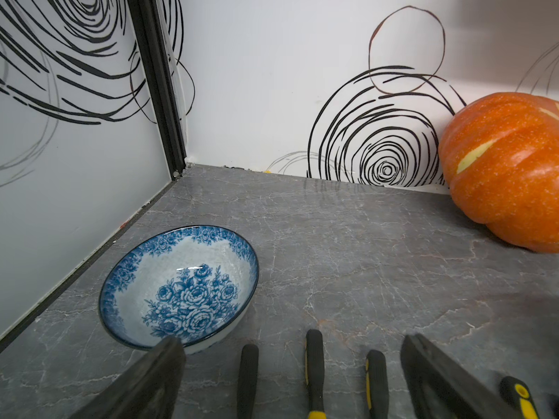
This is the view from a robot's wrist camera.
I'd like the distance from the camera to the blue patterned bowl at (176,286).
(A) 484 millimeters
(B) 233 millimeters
B
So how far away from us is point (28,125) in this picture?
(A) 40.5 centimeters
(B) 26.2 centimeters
B
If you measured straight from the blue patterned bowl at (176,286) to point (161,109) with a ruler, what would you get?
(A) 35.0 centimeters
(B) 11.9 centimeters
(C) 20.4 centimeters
A
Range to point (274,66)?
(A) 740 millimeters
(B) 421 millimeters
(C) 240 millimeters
B
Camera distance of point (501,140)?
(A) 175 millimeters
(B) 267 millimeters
B
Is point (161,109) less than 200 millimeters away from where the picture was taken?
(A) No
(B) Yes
A
